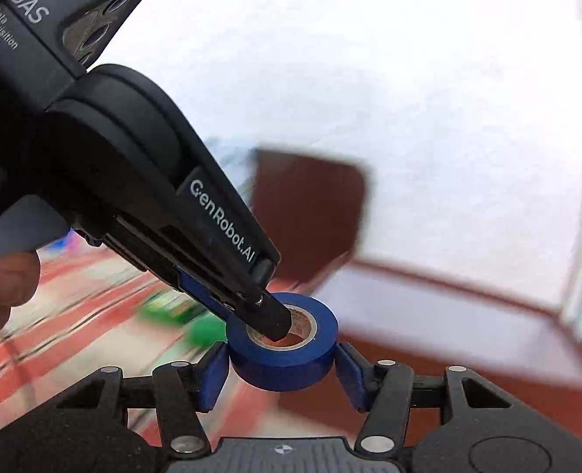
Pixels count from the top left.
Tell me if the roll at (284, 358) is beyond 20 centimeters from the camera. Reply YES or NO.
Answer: NO
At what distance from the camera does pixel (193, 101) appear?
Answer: 58.5 centimeters
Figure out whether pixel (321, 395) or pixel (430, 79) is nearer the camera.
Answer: pixel (321, 395)
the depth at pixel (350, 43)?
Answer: 51.5 centimeters
